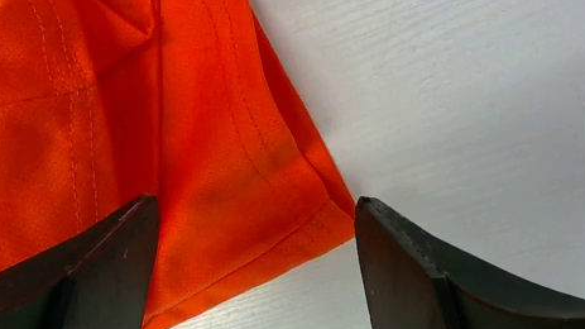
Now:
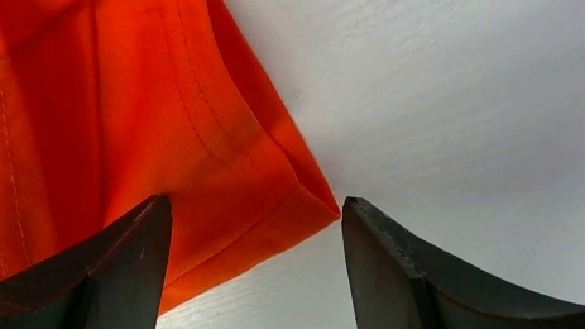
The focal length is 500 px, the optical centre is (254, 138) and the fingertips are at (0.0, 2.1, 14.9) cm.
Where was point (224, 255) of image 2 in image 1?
[262, 260]
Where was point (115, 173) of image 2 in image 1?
[173, 183]
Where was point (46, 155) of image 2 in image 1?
[119, 165]
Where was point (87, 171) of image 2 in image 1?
[150, 181]
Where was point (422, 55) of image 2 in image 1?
[438, 92]
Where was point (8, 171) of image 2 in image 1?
[91, 177]
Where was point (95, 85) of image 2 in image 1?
[160, 109]
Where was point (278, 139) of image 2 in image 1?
[311, 160]
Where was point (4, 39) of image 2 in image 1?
[94, 70]
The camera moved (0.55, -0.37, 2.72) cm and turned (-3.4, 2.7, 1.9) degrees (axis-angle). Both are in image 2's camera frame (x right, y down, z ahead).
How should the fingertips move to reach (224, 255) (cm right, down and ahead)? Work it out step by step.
In image 1: (262, 260)
Lens distortion: small
With the camera's turn undone = (262, 260) rotated by (3.4, -2.7, -1.9) degrees = (242, 229)
Shift in y = 229 - 255 = -26 px
Pixels from centre = 229 - 138 = 91 px
Depth = (focal length * move down - pixels from centre * move ahead) / shift = (500 * (-0.37) - 91 * 2.72) / (-26) = (-185 - 247.52) / (-26) = -432.52 / (-26) = 16.6 cm
Right of the camera = (x - centre x) * depth / focal length = (224 - 254) * 16.6 / 500 = -1.0 cm
Down from the camera = (y - centre y) * depth / focal length = (255 - 138) * 16.6 / 500 = 3.9 cm
Offset = (right, down, depth) - fingertips = (-1.0, 3.9, 16.6) - (0.0, 2.1, 14.9) = (-1.0, 1.8, 1.7) cm
Between the fingers? no
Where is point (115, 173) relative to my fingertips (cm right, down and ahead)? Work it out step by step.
In image 1: (173, 183)
Lens distortion: small
With the camera's turn undone = (173, 183) rotated by (3.4, -2.7, -1.9) degrees = (150, 157)
Shift in x = 150 - 115 = 35 px
Pixels from centre = 150 - 254 = -104 px
Depth = (focal length * move right - pixels from centre * move ahead) / shift = (500 * 0.55 - (-104) * 2.72) / 35 = (275 - (-282.88)) / 35 = 557.88 / 35 = 15.9 cm
Right of the camera = (x - centre x) * depth / focal length = (115 - 254) * 15.9 / 500 = -4.4 cm
Down from the camera = (y - centre y) * depth / focal length = (173 - 138) * 15.9 / 500 = 1.1 cm
Offset = (right, down, depth) - fingertips = (-4.4, 1.1, 15.9) - (0.0, 2.1, 14.9) = (-4.4, -1.0, 1.0) cm
Between the fingers? maybe
